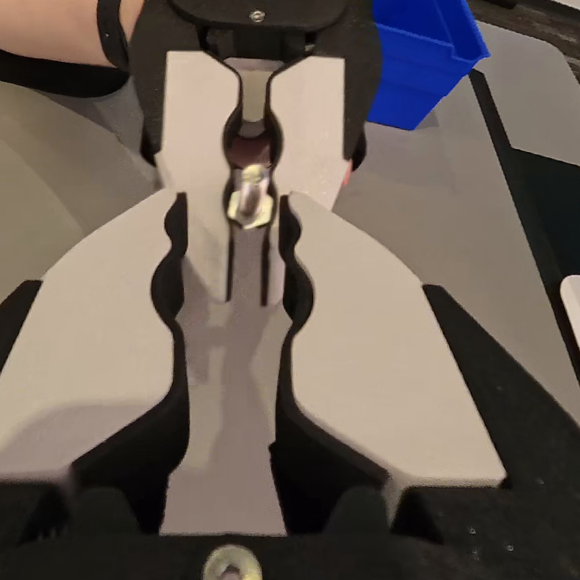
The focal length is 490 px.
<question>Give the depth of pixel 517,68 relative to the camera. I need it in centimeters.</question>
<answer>66.0 centimeters</answer>
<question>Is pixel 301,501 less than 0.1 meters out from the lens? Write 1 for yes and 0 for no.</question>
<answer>0</answer>
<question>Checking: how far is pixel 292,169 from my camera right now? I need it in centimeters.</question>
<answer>16.6 centimeters</answer>
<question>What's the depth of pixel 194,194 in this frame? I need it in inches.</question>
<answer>6.3 inches</answer>
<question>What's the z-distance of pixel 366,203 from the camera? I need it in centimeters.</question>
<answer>43.3 centimeters</answer>
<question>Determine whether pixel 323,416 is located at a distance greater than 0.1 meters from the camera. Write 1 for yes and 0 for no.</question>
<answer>0</answer>
